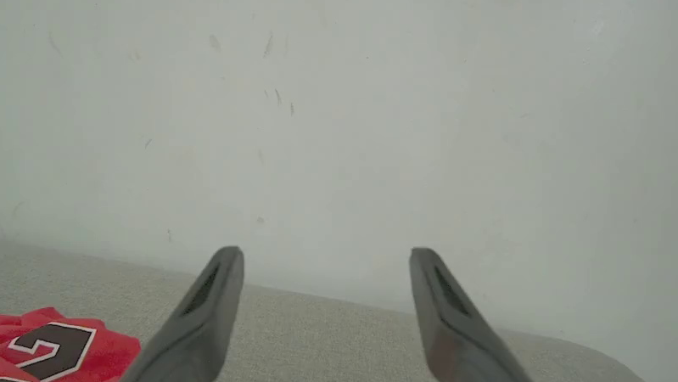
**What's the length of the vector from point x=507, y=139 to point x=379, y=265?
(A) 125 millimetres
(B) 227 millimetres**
B

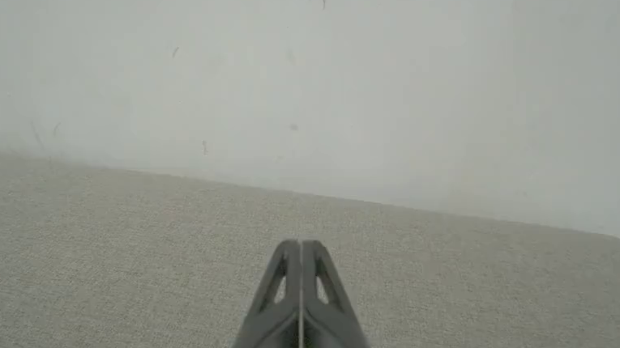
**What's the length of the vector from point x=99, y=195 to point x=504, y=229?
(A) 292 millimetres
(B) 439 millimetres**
B

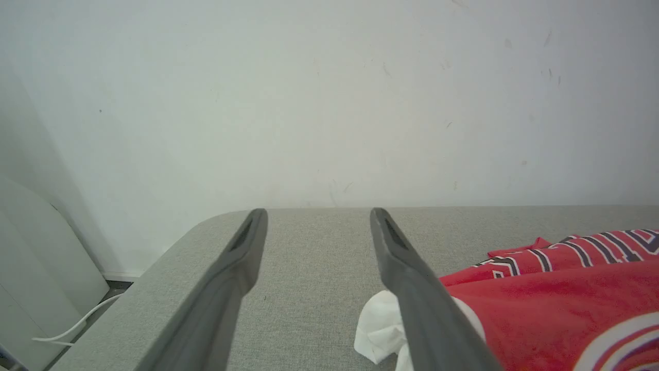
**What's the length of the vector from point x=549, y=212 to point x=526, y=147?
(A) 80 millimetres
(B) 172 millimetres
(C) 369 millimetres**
B

